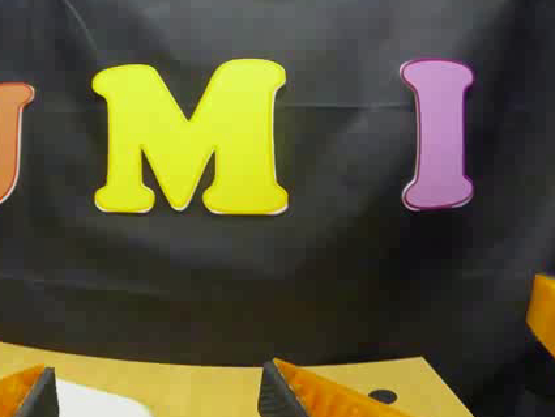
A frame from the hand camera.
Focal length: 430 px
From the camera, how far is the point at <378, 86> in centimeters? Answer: The camera is 66.8 centimetres from the point at <378, 86>.
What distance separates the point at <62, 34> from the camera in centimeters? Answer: Depth: 62.7 centimetres.
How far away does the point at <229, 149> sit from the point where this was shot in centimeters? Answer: Around 66.4 centimetres.
